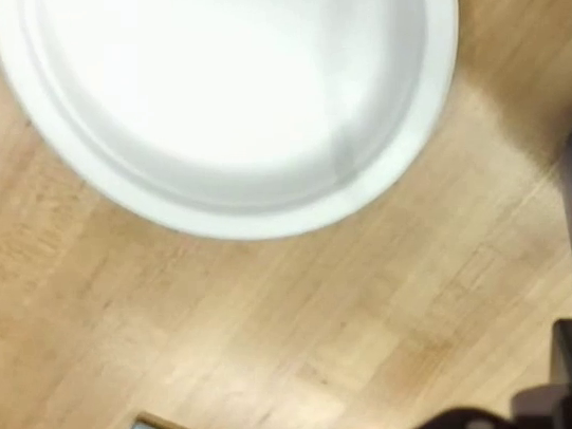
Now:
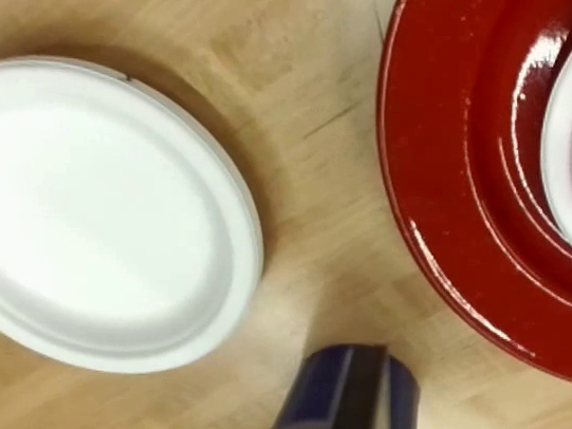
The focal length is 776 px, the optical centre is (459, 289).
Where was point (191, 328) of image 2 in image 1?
[387, 128]
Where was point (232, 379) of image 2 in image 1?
[446, 219]
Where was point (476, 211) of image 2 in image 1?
out of view
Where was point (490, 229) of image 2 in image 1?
out of view
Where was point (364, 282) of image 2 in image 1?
out of view
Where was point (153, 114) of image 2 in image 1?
out of view
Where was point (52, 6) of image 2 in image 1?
out of view
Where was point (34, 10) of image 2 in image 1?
out of view
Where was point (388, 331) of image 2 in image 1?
out of view
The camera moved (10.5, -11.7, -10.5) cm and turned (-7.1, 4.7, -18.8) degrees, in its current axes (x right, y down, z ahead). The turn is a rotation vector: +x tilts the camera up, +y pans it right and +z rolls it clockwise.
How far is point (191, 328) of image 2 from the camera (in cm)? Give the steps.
Same point in image 1: (387, 128)
Lens distortion: small
Without the rotation = (387, 128) rotated by (7.1, -4.7, 18.8) degrees = (394, -2)
Parallax in y = -2 - 328 = -330 px
Pixels from centre = -2 - 289 = -291 px
Depth = (focal length × move down - pixels from centre × move ahead) / parallax = (776 × (-11.7) - (-291) × (-10.5)) / (-330) = (-9079.2 - 3055.5) / (-330) = -12134.7 / (-330) = 36.8 cm
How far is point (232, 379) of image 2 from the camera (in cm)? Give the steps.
Same point in image 1: (446, 219)
Lens distortion: small
Without the rotation = (446, 219) rotated by (7.1, -4.7, 18.8) degrees = (422, 111)
Parallax in y = 111 - 379 = -268 px
Pixels from centre = 111 - 289 = -178 px
Depth = (focal length × move down - pixels from centre × move ahead) / parallax = (776 × (-11.7) - (-178) × (-10.5)) / (-268) = (-9079.2 - 1869) / (-268) = -10948.2 / (-268) = 40.9 cm
